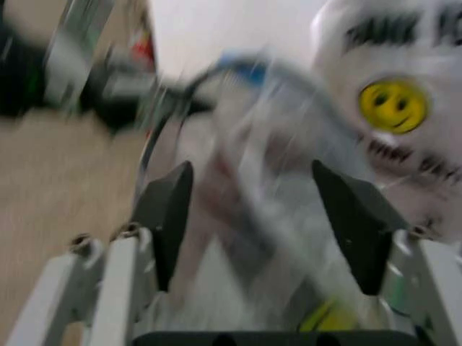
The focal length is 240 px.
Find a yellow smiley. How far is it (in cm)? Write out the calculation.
Pixel: (393, 105)
Edge pixels: (359, 107), (428, 107)
Size in the image = 428 - 359 = 69 px
True size ≈ 10.3 cm
Distance from the camera = focal length * true size / size in the image = 240 * 10.3 / 69 = 35.8 cm
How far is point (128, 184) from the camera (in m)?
0.92
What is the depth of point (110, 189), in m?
0.90
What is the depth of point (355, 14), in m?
0.34
